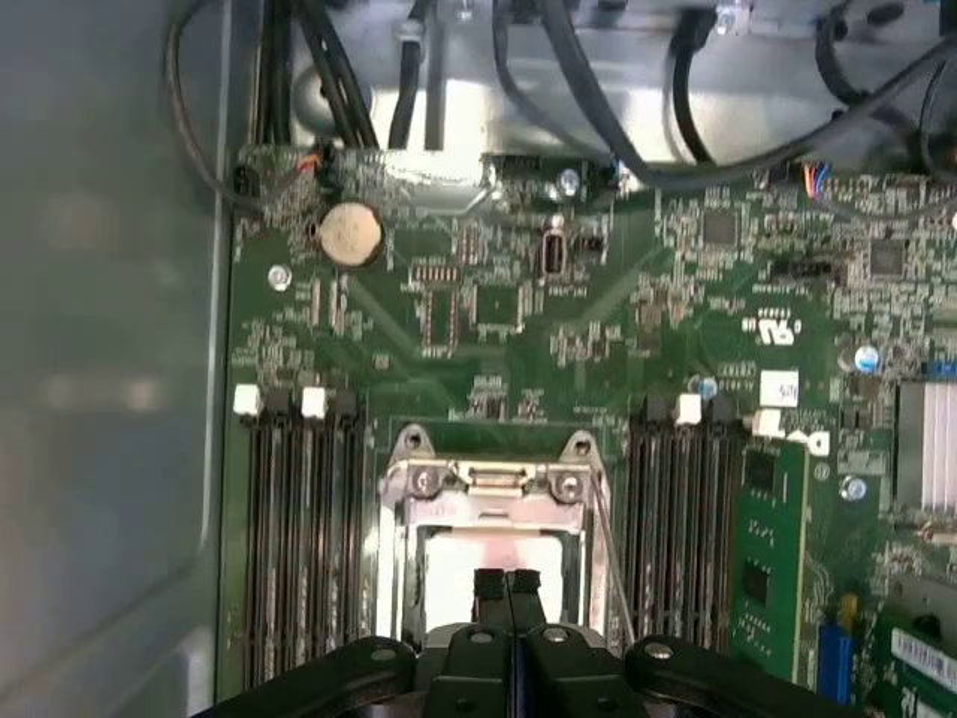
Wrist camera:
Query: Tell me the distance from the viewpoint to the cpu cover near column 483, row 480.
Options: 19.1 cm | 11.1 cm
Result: 19.1 cm
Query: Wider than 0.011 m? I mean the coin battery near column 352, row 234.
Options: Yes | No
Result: Yes
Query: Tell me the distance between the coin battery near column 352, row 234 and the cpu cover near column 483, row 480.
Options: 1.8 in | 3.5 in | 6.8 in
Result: 3.5 in
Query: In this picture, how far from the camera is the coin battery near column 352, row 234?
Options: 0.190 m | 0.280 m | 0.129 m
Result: 0.190 m
